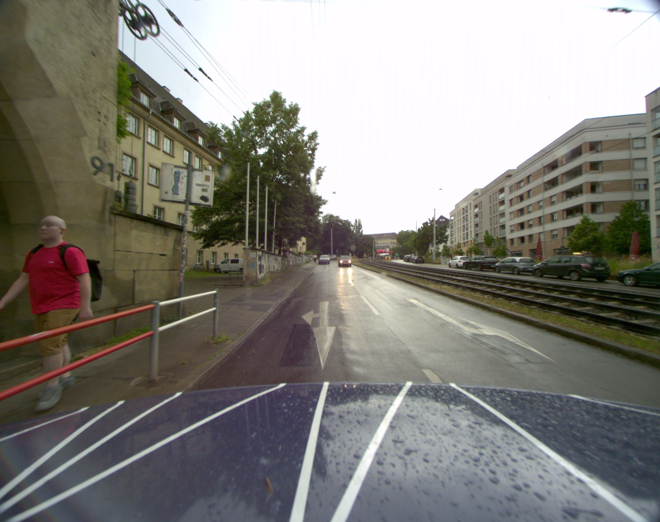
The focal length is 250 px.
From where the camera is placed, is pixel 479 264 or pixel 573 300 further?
pixel 479 264

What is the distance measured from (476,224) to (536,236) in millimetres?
28805

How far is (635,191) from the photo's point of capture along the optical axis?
34097 mm

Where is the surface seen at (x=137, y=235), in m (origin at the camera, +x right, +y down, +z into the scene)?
(-3.53, -0.47, 4.47)

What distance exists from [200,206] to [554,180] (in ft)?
190

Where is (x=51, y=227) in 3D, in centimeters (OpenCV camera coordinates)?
(-356, -43, 309)

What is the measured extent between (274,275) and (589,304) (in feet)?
48.0

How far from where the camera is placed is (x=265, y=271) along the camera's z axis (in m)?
13.9

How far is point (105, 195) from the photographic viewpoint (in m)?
3.83

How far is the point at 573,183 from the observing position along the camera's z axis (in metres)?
37.5

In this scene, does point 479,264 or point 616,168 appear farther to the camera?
point 616,168

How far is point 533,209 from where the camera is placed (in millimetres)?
47404

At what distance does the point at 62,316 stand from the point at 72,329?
0.19 metres

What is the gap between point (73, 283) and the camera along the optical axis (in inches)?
94.0

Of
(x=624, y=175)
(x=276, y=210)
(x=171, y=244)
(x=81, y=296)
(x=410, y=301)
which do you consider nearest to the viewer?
(x=81, y=296)

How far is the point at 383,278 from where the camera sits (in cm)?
1700

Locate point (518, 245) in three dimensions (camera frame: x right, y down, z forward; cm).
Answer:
(3957, -326, 5215)

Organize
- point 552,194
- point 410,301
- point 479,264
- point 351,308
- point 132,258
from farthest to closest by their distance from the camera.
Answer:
point 552,194 → point 479,264 → point 410,301 → point 351,308 → point 132,258

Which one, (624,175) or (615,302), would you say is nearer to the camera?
(615,302)

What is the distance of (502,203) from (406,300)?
65.3 m

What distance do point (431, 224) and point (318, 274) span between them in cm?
3852

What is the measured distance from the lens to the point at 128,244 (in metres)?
4.26

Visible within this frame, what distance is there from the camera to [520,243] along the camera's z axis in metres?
51.6
